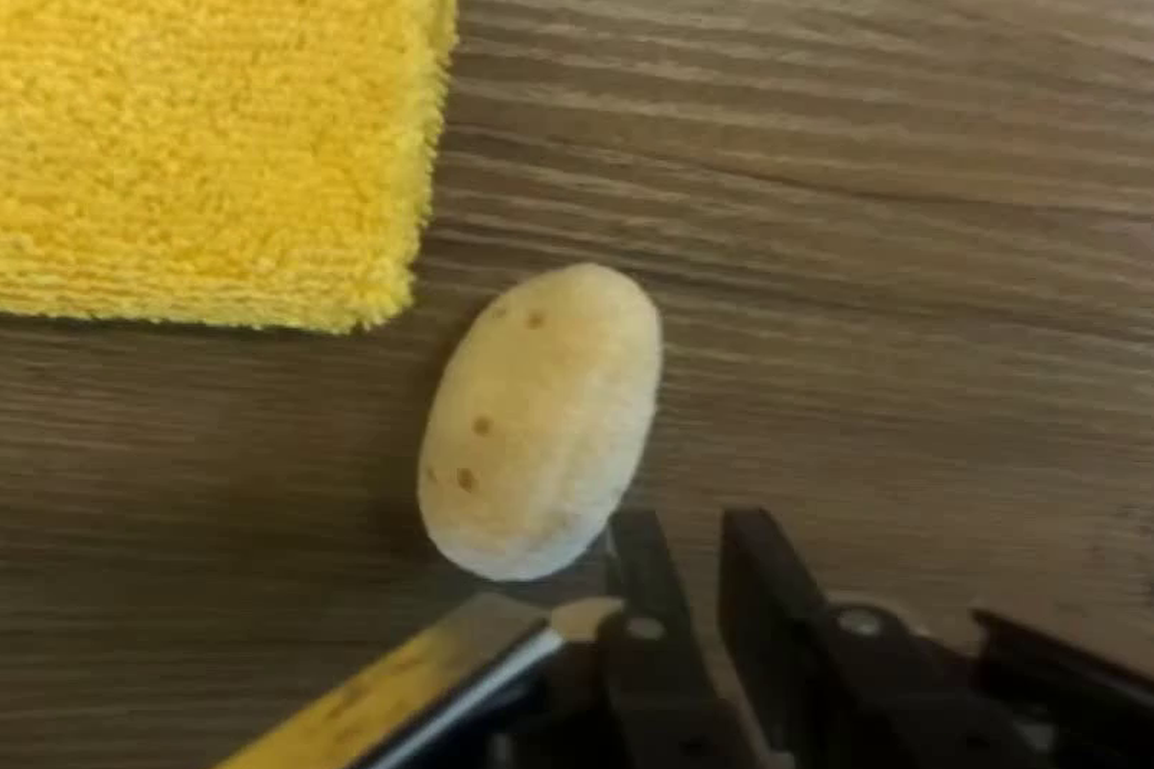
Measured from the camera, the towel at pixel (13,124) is 17.2 centimeters away.
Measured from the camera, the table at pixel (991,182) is 22.0 centimeters away.
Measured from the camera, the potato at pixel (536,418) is 18.7 centimeters away.
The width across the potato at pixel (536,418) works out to 4.0 centimeters.
